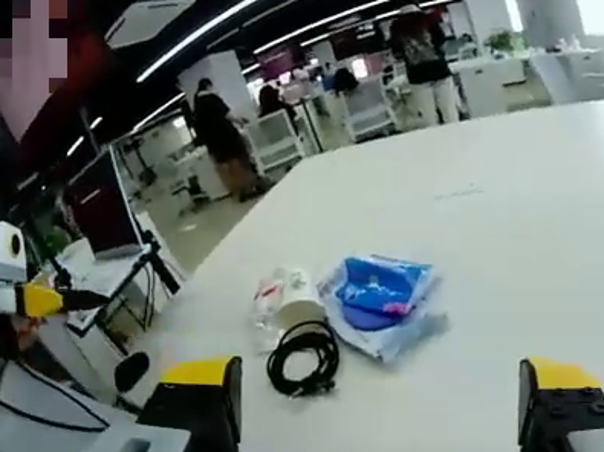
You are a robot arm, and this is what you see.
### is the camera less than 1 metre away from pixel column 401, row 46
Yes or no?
No

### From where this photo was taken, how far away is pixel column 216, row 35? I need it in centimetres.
518.8

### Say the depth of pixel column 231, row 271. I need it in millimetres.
767

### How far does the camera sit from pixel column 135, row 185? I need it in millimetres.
5411

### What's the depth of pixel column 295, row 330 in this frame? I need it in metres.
0.470

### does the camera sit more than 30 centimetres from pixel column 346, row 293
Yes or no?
Yes

